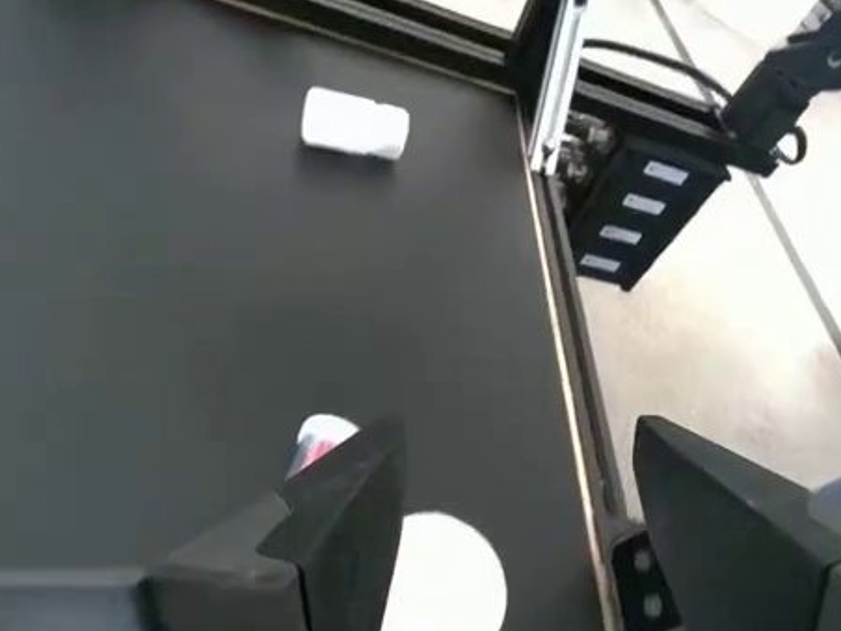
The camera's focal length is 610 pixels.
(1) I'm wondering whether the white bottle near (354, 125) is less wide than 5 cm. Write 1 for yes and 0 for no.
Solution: 1
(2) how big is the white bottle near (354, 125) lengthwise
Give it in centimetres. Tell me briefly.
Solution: Maybe 6.4 cm.
